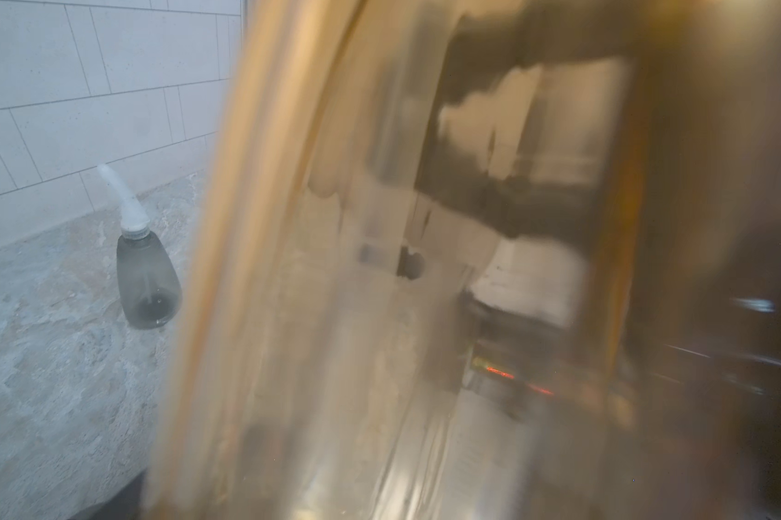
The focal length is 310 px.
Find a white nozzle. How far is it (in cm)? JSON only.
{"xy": [122, 197], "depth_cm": 39.7}
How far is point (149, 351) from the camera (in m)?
0.45
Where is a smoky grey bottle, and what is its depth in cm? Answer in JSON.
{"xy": [148, 279], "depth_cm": 45.1}
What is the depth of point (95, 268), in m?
0.52
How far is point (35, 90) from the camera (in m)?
0.49
